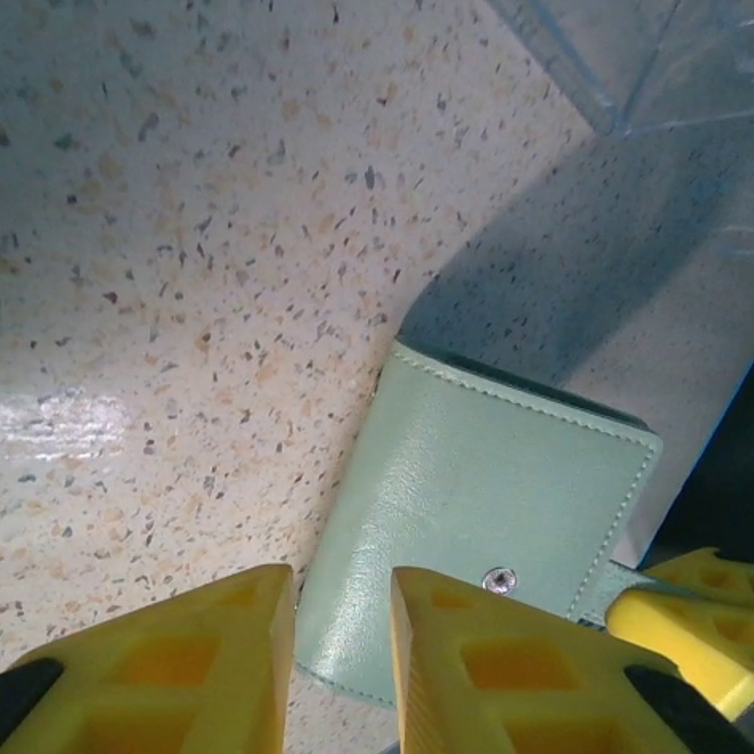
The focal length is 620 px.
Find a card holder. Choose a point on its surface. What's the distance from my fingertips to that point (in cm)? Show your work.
Where the fingertips would meet: pixel (341, 598), depth ≈ 9.3 cm
Card holder: pixel (490, 479), depth ≈ 16.0 cm
Ahead = object depth − fingertip depth = 16.0 − 9.3 = 6.7 cm
Right of the fingertips ≈ 3.9 cm
Down from the fingertips ≈ -0.6 cm
Straight-line distance = √(ahead² + right² + down²) = √(6.7² + 3.9² + (-0.6)²) = 7.8 cm
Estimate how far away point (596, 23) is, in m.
0.172
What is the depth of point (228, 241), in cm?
12.0
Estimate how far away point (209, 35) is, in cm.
10.0
